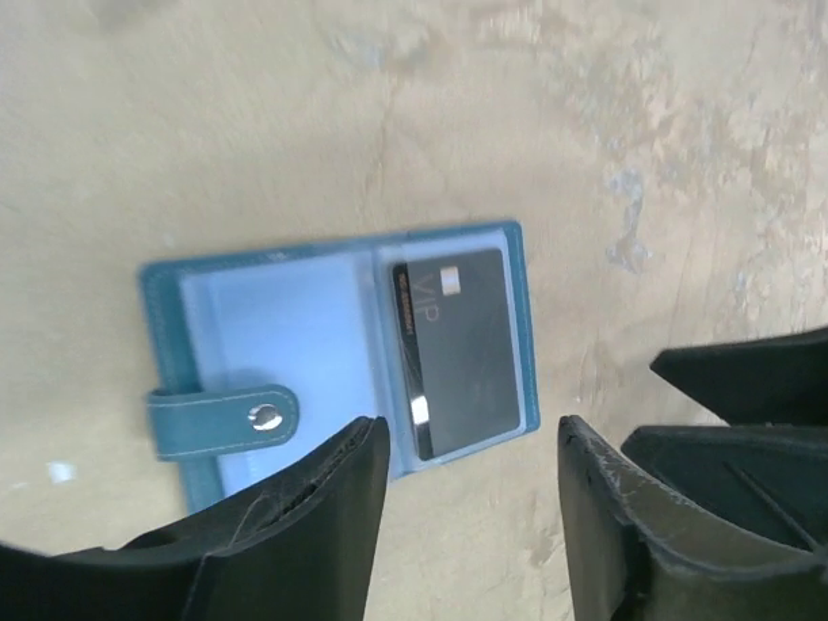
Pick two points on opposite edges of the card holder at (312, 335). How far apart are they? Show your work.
Physical size ~ 15.5 cm
Edges: (160, 388), (531, 342)
Size in pixels = sqrt((531 - 160)**2 + (388 - 342)**2) = 374 px
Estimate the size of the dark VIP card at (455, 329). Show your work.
Physical size ~ 8.4 cm
Edges: (446, 257), (470, 443)
Size in pixels = sqrt((470 - 446)**2 + (443 - 257)**2) = 188 px
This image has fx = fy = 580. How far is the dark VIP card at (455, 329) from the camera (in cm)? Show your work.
Depth = focal length * physical size / size in pixels = 580 * 8.4 / 188 = 25.9 cm
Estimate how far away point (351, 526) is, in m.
0.107
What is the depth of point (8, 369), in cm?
17.3
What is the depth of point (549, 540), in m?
0.312
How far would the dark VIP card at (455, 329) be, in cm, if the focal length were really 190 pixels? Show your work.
Depth = focal length * physical size / size in pixels = 190 * 8.4 / 188 = 8.5 cm
